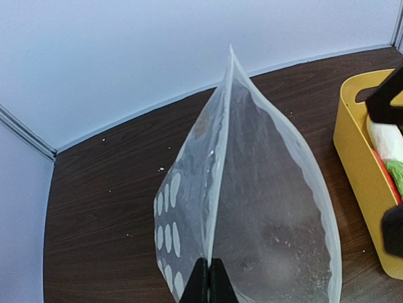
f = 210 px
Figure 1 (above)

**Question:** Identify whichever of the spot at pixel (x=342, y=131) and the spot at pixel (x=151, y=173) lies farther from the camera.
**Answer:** The spot at pixel (x=151, y=173), I'd say.

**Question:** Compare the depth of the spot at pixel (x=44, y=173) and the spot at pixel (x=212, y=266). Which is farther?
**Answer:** The farther one is the spot at pixel (x=44, y=173).

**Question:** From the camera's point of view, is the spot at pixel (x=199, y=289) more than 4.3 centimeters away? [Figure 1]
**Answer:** yes

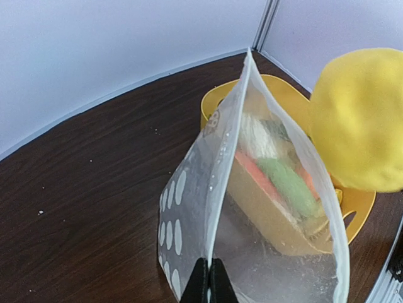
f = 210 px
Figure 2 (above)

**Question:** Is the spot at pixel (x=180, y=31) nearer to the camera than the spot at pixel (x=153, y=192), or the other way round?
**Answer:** I'd say the spot at pixel (x=153, y=192).

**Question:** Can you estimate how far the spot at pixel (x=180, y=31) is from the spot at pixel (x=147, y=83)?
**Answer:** About 15.7 centimeters.

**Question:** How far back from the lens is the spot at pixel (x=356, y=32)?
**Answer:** About 41.0 centimeters.

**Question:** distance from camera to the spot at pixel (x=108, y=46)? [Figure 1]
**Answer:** 37.4 centimeters, roughly.

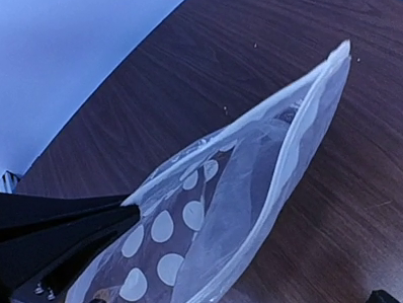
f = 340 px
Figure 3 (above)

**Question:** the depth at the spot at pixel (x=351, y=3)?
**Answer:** Approximately 43.5 centimeters.

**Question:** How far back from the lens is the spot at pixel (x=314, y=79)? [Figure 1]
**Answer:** I'd say 42.2 centimeters.

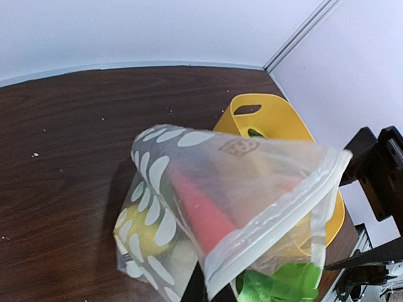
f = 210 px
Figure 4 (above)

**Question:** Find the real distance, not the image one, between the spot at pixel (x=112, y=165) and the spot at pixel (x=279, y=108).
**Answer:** Around 37.3 centimeters.

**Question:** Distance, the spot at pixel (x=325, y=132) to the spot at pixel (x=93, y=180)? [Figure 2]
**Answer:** That's roughly 36.7 centimeters.

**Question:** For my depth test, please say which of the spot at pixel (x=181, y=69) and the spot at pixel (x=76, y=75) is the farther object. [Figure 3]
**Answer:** Looks like the spot at pixel (x=76, y=75).

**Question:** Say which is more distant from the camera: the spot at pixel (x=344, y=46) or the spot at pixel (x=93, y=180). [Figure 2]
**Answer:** the spot at pixel (x=344, y=46)

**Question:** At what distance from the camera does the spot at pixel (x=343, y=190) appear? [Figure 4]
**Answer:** Estimated at 66.8 centimeters.

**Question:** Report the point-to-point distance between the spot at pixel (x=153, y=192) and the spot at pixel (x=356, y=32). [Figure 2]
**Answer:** About 64.5 centimeters, straight-line.

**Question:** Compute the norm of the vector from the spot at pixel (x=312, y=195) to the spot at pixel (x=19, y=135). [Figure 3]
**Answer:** 60.9 centimeters

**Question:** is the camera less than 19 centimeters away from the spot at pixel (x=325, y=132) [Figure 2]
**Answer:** yes

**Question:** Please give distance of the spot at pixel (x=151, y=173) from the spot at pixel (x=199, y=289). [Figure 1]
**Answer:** I'd say 35.6 centimeters.

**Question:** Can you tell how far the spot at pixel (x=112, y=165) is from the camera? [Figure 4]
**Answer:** Maybe 32.4 centimeters.

